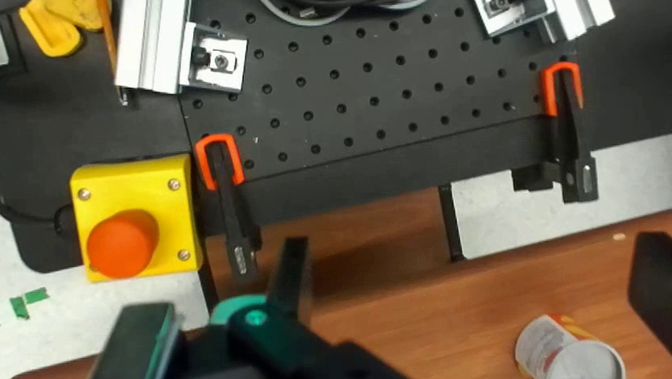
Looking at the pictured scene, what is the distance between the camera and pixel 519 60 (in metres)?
0.453

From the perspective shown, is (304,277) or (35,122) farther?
(35,122)

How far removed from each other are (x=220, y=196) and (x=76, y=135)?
0.113 m

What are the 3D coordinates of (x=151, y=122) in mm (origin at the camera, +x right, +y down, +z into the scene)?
(-134, -48, 439)

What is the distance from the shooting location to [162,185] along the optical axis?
1.299 feet

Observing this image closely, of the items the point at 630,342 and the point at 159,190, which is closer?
the point at 159,190

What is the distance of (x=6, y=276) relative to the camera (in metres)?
1.152

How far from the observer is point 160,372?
0.099m

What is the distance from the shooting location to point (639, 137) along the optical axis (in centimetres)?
47.2

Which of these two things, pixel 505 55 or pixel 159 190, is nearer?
pixel 159 190

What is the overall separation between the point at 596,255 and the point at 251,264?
27.6 centimetres

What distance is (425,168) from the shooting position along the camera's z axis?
1.529 ft

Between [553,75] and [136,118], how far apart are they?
31.2cm

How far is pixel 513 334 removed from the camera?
0.478 m

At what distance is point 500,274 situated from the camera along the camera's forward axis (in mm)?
468

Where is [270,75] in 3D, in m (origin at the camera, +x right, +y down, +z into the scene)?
(-0.048, -0.084, 0.441)

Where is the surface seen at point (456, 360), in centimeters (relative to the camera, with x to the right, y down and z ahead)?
(9.9, 14.1, 47.9)

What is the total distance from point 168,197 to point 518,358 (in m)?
0.301

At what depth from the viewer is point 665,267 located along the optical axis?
140 millimetres

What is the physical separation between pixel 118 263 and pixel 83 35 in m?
0.175

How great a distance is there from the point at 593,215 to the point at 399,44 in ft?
3.037

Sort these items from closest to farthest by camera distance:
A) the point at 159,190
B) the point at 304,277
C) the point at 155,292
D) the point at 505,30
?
1. the point at 304,277
2. the point at 159,190
3. the point at 505,30
4. the point at 155,292

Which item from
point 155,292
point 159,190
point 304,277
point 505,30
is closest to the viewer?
point 304,277
